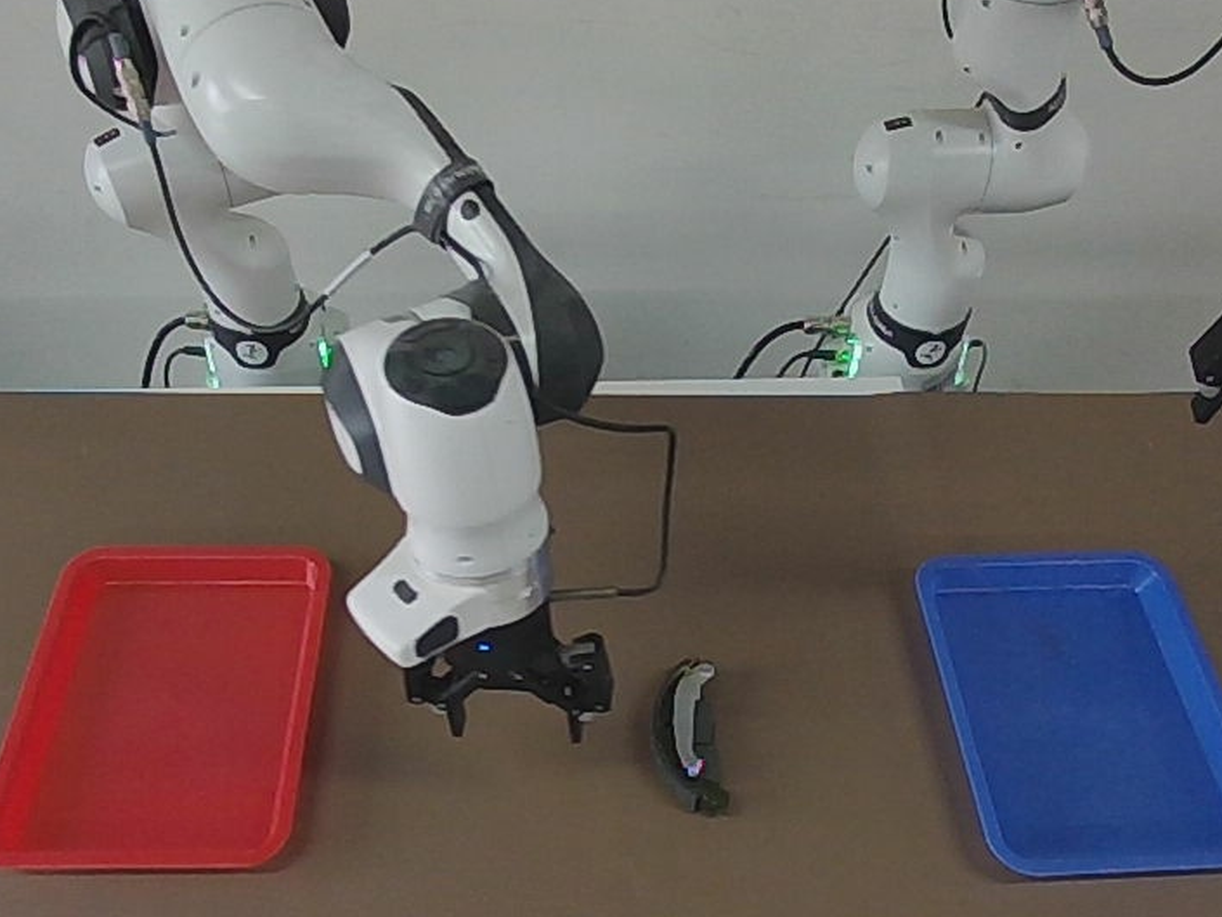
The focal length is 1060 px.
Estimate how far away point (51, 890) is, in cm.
89.0
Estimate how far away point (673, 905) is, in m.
0.897
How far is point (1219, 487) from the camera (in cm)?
118.0
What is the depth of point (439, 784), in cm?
95.6
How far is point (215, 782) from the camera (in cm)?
95.0
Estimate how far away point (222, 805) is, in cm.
93.7
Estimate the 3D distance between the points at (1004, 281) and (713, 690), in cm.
128.7
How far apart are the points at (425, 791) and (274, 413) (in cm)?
51.5
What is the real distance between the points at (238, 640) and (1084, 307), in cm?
167.3
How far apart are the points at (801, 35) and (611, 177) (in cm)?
35.2
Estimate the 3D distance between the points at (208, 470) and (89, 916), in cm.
49.4
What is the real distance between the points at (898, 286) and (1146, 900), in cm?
73.7
